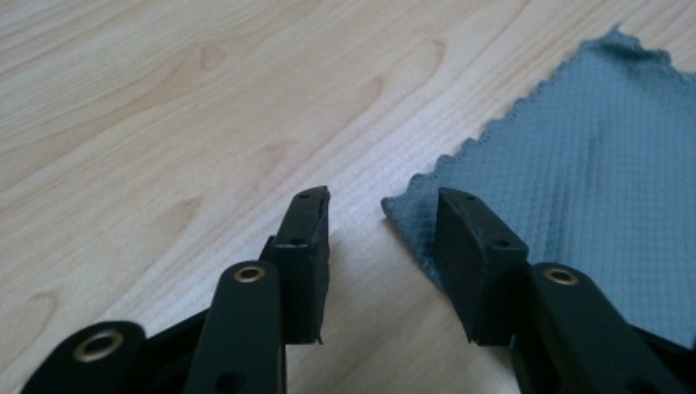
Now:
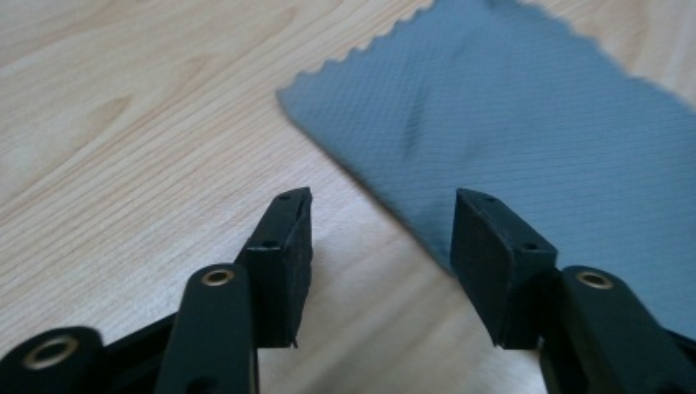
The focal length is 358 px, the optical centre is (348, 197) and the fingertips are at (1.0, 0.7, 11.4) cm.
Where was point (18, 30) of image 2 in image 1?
[79, 108]
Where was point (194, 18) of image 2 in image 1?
[266, 90]
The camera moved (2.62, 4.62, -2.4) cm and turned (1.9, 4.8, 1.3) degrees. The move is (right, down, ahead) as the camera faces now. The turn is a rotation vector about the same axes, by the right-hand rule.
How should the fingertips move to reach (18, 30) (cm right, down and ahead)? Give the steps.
Same point in image 1: (79, 108)
Lens distortion: small
Corrected for the turn = (79, 108) rotated by (-1.9, -4.8, -1.3) degrees = (29, 122)
Shift in y = 122 - 30 = 92 px
Pixels from centre = 122 - 197 = -75 px
Depth = (focal length * move down - pixels from centre * move ahead) / shift = (358 * 4.62 - (-75) * (-2.4)) / 92 = (1653.96 - 180) / 92 = 1473.96 / 92 = 16.0 cm
Right of the camera = (x - centre x) * depth / focal length = (18 - 348) * 16.0 / 358 = -14.7 cm
Down from the camera = (y - centre y) * depth / focal length = (30 - 197) * 16.0 / 358 = -7.5 cm
Offset = (right, down, depth) - fingertips = (-14.7, -7.5, 16.0) - (1.0, 0.7, 11.4) = (-15.7, -8.2, 4.6) cm
Between the fingers? no
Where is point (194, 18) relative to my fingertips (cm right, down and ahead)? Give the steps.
Same point in image 1: (266, 90)
Lens distortion: small
Corrected for the turn = (266, 90) rotated by (-1.9, -4.8, -1.3) degrees = (232, 103)
Shift in y = 103 - 18 = 85 px
Pixels from centre = 103 - 197 = -94 px
Depth = (focal length * move down - pixels from centre * move ahead) / shift = (358 * 4.62 - (-94) * (-2.4)) / 85 = (1653.96 - 225.6) / 85 = 1428.36 / 85 = 16.8 cm
Right of the camera = (x - centre x) * depth / focal length = (194 - 348) * 16.8 / 358 = -7.2 cm
Down from the camera = (y - centre y) * depth / focal length = (18 - 197) * 16.8 / 358 = -8.4 cm
Offset = (right, down, depth) - fingertips = (-7.2, -8.4, 16.8) - (1.0, 0.7, 11.4) = (-8.2, -9.1, 5.4) cm
Between the fingers? no
